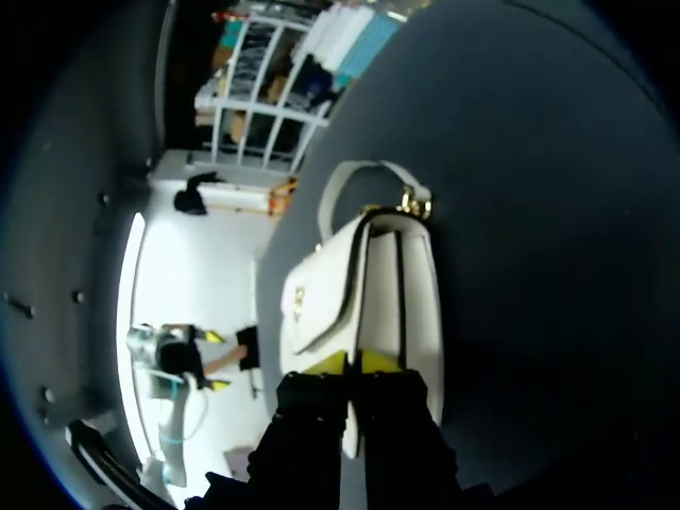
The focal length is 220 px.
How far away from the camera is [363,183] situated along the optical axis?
228 mm

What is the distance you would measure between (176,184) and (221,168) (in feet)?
2.587

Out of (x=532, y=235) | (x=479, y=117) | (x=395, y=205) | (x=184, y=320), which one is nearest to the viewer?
(x=532, y=235)

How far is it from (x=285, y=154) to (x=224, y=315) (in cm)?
280.7

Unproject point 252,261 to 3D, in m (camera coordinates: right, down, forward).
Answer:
(-1.316, -0.028, 2.852)

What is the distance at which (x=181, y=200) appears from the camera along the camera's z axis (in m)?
2.299

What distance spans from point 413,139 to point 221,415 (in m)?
3.182

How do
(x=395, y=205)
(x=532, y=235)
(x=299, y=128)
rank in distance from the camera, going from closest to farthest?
(x=532, y=235) < (x=395, y=205) < (x=299, y=128)

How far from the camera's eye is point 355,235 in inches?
4.85

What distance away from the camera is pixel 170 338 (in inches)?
13.83

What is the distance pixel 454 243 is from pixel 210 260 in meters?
3.118

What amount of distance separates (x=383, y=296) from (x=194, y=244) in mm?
3208

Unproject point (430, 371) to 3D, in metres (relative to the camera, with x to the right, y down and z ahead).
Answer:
(0.047, 0.062, 0.114)

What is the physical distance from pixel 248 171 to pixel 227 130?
838 millimetres

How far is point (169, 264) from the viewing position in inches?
90.86

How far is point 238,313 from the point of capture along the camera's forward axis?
262.0 cm

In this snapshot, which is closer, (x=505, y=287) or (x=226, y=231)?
(x=505, y=287)

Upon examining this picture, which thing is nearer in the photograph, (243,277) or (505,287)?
(505,287)

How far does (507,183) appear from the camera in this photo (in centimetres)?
9.5

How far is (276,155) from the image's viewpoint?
11.720 ft

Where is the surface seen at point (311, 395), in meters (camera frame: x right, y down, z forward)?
(-0.014, 0.049, 0.073)

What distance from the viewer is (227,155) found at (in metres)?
3.135

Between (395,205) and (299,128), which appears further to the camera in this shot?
(299,128)
